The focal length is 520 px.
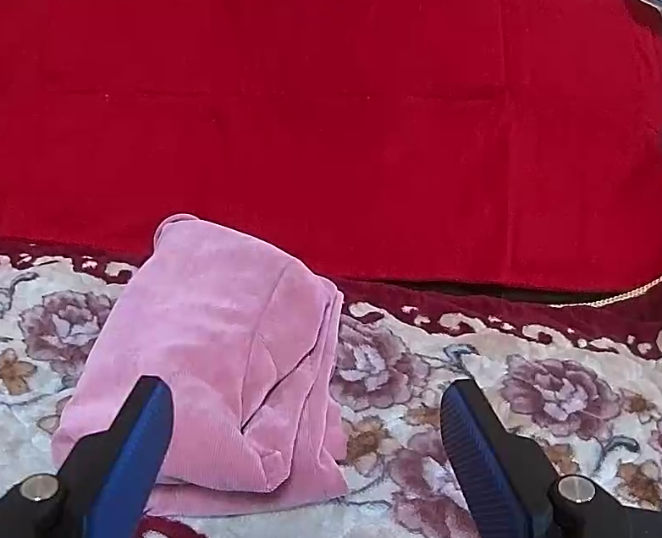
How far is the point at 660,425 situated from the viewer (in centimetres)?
47.6

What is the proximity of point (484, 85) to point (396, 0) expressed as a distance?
18.9cm

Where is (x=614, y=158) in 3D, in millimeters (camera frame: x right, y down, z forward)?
(445, -167, 718)

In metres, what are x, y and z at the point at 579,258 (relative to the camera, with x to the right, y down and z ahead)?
(0.362, -0.012, 0.699)

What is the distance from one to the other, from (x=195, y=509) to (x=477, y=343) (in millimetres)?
364

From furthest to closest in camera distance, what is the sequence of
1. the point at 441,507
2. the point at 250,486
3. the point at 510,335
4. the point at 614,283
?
1. the point at 614,283
2. the point at 510,335
3. the point at 441,507
4. the point at 250,486

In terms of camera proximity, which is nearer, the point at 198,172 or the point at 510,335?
the point at 510,335

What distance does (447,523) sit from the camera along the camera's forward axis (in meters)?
0.369

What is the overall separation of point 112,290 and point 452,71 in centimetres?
56.4

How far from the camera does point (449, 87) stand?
0.719 meters

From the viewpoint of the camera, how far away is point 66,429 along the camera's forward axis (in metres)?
0.329

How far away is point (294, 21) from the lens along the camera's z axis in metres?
0.733

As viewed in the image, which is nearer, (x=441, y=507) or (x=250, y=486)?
(x=250, y=486)

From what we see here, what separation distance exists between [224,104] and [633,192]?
650 mm

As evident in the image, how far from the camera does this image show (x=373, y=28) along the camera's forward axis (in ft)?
2.376

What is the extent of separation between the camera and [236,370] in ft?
1.228

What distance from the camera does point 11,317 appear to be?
0.517 metres

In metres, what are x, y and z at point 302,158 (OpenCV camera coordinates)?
(-0.040, -0.156, 0.728)

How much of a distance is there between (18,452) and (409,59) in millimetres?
703

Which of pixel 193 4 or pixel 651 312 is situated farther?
pixel 193 4

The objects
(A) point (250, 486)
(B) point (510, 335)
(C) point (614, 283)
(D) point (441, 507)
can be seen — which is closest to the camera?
(A) point (250, 486)

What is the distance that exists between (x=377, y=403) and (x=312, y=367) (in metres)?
0.103

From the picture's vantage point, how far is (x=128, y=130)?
2.418 feet
